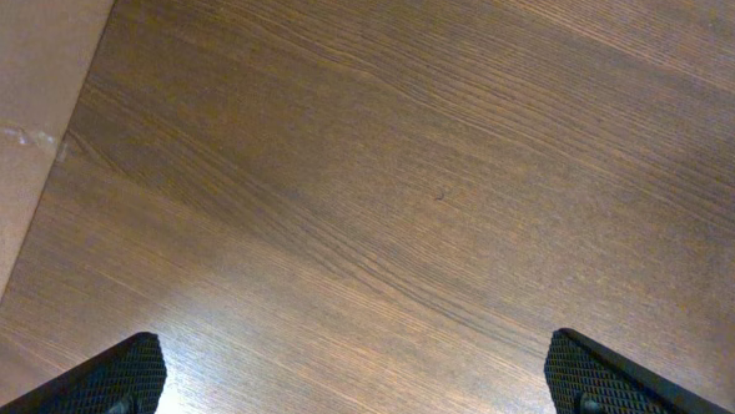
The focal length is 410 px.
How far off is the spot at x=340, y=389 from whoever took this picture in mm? about 370 millimetres
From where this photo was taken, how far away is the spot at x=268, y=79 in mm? about 372 millimetres
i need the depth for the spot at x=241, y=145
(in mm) about 375 millimetres
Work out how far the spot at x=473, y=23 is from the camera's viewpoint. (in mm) about 356 millimetres
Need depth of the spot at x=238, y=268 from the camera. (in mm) about 376 millimetres
